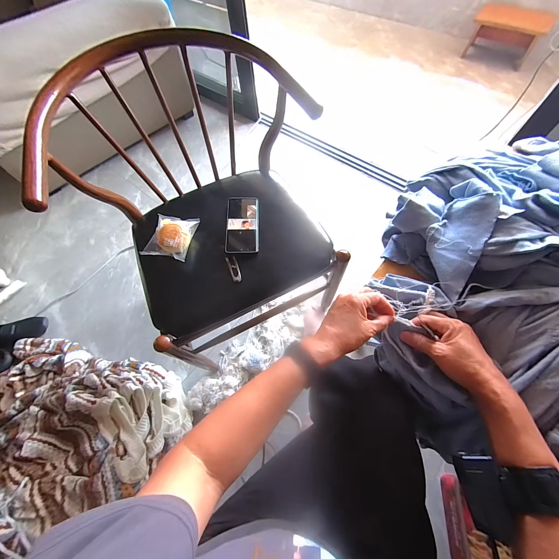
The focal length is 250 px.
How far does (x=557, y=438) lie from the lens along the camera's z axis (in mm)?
286

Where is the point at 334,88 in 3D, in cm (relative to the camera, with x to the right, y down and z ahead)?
(29.5, -102.7, 136.1)

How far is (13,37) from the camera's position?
0.86 m

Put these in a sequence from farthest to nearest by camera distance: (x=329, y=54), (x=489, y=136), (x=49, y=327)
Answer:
(x=329, y=54), (x=489, y=136), (x=49, y=327)

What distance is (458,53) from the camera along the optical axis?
4.647 feet

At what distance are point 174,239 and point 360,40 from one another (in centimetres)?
179.3

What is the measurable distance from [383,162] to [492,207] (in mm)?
926

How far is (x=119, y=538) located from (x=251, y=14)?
2.25m

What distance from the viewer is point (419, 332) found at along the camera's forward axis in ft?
1.19

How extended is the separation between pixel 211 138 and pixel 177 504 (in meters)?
1.46

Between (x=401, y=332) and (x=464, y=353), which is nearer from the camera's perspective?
(x=464, y=353)

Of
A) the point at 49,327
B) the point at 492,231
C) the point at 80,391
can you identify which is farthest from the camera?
the point at 49,327

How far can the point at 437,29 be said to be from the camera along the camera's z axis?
1466mm

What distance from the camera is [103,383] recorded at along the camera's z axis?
718 mm

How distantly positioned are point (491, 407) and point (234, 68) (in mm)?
1608

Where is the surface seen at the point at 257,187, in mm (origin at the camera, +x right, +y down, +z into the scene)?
(-57, -239, 657)

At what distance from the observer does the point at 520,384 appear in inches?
12.33

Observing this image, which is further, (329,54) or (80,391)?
(329,54)

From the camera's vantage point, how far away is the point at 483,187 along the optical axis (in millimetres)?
372

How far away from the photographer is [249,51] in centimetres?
47.5

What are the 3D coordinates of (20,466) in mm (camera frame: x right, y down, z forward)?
(-641, 464, 627)

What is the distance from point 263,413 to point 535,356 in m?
0.34

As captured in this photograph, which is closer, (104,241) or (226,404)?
(226,404)
